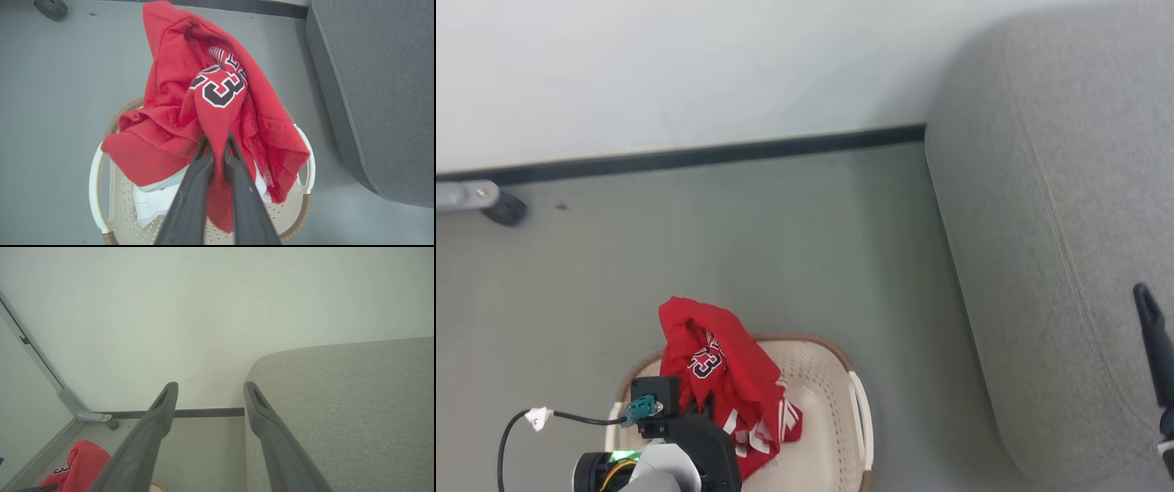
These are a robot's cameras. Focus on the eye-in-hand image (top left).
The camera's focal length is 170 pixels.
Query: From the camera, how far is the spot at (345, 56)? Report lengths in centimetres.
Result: About 33.8 cm from the camera.
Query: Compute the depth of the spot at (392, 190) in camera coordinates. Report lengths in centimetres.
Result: Around 28.9 cm.
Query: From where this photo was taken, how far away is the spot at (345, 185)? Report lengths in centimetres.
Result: The depth is 43.9 cm.
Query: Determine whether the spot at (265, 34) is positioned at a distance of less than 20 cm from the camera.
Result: No
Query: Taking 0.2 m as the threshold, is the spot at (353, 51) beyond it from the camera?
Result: Yes
